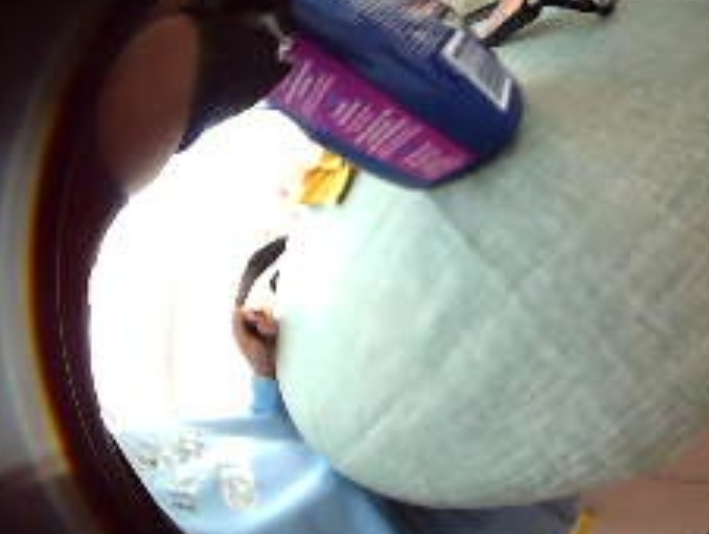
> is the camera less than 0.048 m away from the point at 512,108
nope
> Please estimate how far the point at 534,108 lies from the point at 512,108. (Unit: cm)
1.2 cm
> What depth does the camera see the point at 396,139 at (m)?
0.107 m
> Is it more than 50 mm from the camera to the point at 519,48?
yep
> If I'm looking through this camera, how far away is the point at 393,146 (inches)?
4.4 in
